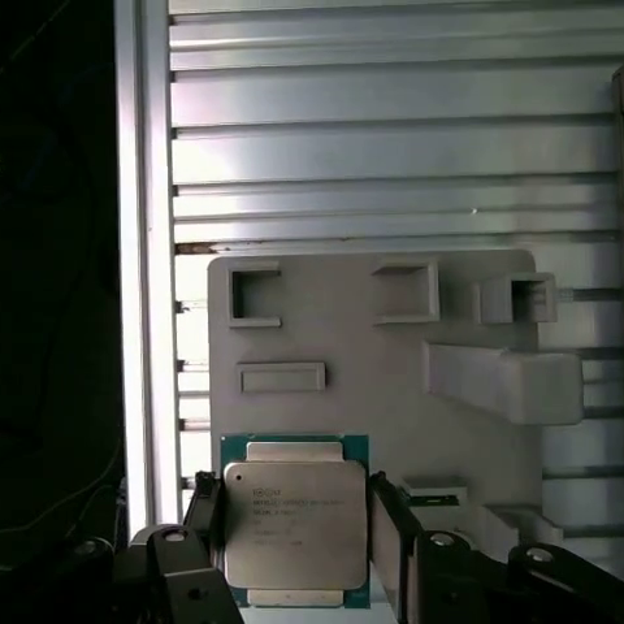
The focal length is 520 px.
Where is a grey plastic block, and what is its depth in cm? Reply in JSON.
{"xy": [514, 298], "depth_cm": 32.9}
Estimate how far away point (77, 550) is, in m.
0.101
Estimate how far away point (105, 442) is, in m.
1.177
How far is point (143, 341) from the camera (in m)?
0.350
